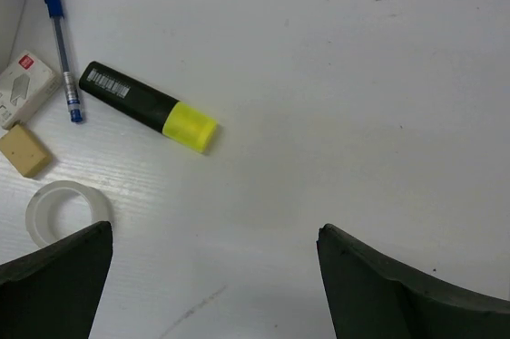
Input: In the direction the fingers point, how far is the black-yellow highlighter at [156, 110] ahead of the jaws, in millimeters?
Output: 122 mm.
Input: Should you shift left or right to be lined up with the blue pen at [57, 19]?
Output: Left.
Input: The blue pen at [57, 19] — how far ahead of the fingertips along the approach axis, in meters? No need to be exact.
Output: 0.19 m.
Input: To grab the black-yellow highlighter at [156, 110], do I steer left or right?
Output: Left.
